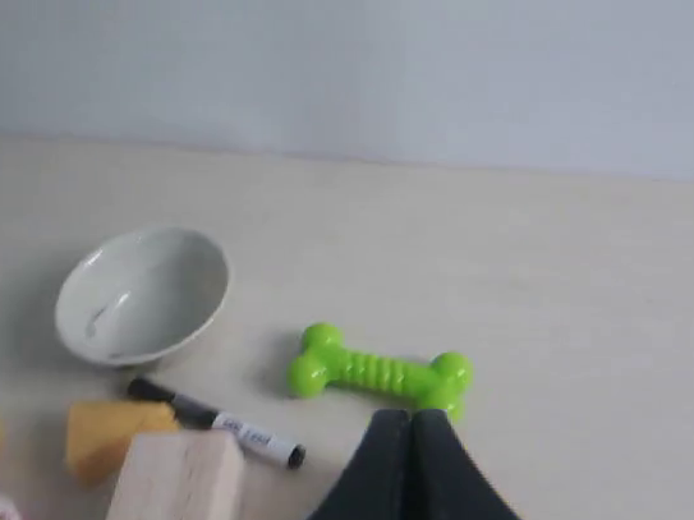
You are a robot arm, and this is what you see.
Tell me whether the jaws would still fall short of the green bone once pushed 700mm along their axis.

Nope

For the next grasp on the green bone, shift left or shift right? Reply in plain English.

From the hand's current position, the green bone is to the left.

